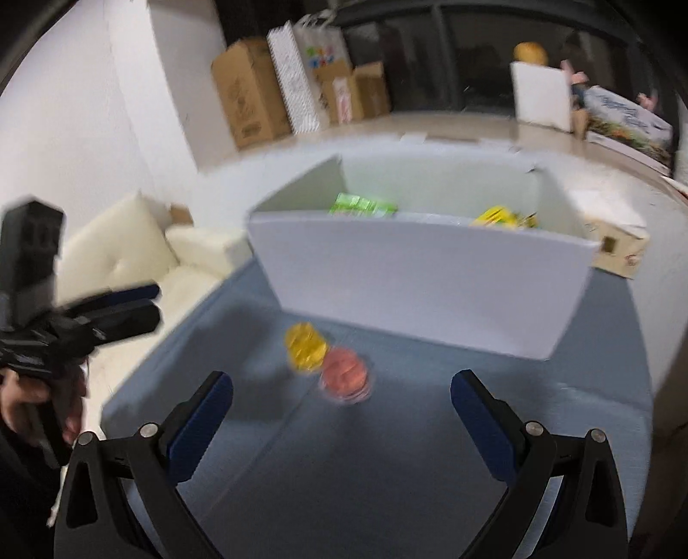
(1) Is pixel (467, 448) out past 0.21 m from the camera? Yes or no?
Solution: No.
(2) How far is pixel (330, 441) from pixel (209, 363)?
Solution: 0.163 m.
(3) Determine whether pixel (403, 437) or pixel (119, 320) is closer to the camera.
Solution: Pixel (119, 320).
